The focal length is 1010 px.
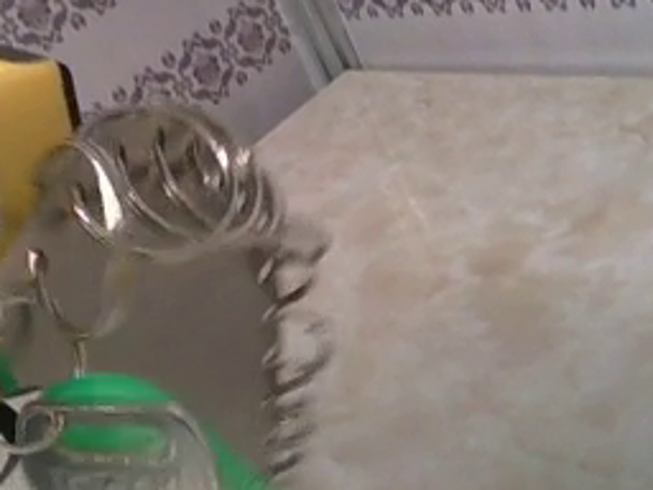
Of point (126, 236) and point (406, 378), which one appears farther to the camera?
point (406, 378)

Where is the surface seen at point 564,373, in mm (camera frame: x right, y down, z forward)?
(115, 62, 513)

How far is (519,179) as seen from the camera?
677 mm

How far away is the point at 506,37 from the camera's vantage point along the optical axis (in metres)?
0.84

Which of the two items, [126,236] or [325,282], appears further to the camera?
[325,282]

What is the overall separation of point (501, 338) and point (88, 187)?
1.480 feet

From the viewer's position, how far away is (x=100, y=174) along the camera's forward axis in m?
0.12

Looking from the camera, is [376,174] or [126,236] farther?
[376,174]

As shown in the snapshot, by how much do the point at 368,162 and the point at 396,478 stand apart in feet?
1.11

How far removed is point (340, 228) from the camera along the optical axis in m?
0.72

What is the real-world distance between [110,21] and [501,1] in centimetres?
33.3

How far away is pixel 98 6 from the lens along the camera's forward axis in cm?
85.4

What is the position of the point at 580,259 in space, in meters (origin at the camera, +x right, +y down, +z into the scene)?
(0.141, 0.007, 0.584)

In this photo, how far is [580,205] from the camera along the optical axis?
0.63 metres

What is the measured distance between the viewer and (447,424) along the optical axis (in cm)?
51.7

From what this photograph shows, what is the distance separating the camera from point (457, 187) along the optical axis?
2.307 ft

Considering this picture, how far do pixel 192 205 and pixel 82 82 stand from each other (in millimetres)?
771
